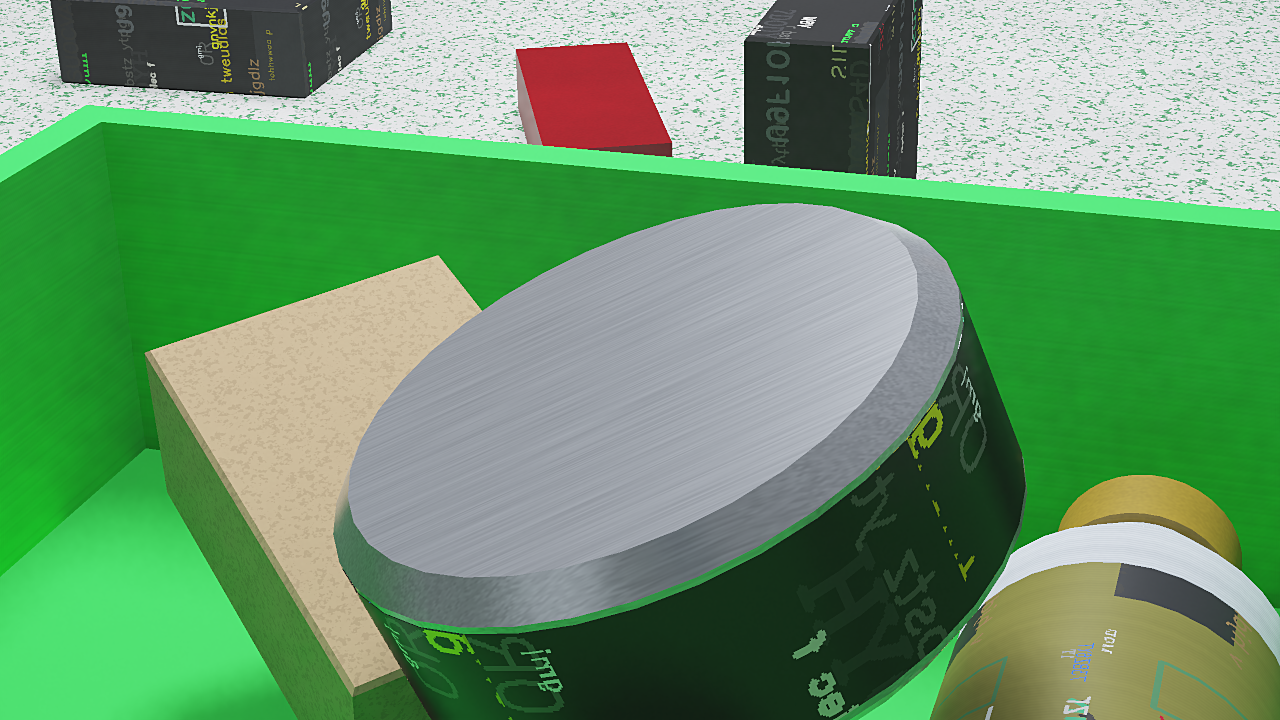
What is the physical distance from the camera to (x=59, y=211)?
403 millimetres

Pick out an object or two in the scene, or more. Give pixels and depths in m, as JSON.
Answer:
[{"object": "can", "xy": [691, 480], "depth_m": 0.239}]

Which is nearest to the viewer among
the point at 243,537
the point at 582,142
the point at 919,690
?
the point at 243,537

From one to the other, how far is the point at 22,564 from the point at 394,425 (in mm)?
153

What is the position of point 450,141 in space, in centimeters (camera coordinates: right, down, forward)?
(-3.6, -4.1, 39.8)

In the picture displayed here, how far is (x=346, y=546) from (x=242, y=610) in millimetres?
80

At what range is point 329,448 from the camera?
322 mm

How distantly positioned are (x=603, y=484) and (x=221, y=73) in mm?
452

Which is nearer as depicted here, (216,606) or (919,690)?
(919,690)

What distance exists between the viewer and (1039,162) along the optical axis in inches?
23.50

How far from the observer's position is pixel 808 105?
1.532ft

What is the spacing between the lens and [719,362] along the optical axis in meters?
0.26

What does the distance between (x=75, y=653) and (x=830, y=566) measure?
18.6 cm

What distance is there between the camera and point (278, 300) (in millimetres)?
417

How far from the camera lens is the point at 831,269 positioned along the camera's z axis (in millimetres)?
267

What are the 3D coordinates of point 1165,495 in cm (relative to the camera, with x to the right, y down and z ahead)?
(8.3, 2.1, 33.5)

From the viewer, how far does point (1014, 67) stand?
0.68 metres

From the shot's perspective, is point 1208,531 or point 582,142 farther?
point 582,142
